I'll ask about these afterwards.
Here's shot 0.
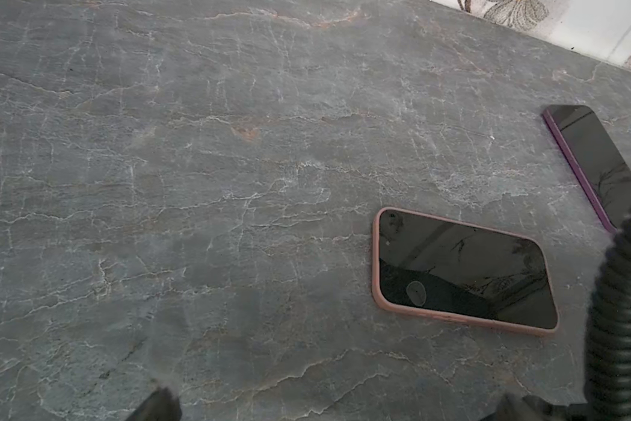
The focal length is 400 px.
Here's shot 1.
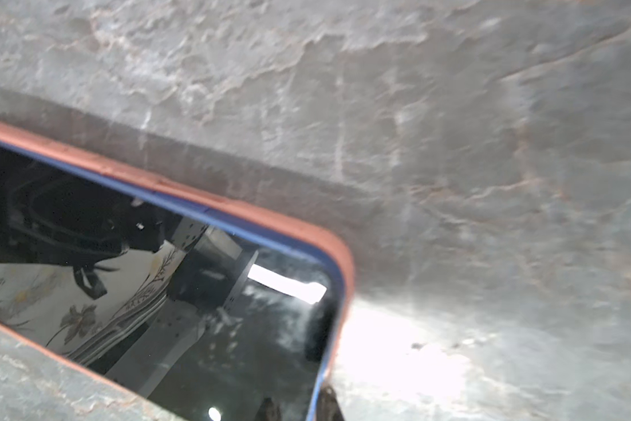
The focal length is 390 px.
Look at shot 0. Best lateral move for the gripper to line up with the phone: right.
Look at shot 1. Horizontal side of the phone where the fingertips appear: right
